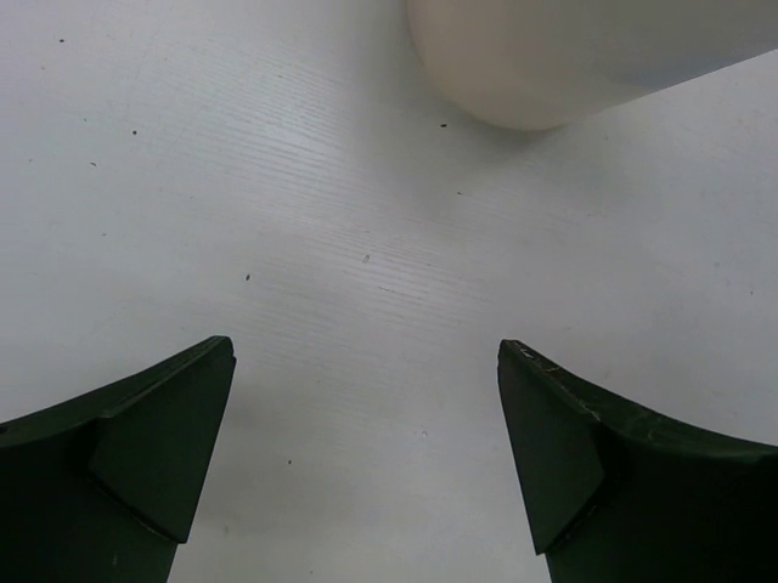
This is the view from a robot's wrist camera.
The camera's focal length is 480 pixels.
TCP lateral offset to the bottle at 525,63: Right: 3 inches
end effector to the bottle at 525,63 axial: 6 inches
